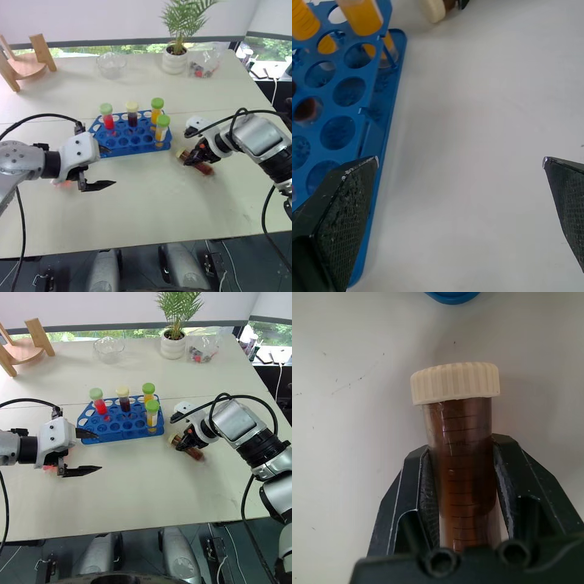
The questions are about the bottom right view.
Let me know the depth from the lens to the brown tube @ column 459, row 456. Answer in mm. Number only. 86
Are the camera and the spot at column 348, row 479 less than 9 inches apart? yes
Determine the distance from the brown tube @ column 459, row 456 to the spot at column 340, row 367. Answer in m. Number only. 0.072
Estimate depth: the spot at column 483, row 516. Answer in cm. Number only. 9.2
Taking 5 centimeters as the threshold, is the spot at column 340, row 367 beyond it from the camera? yes
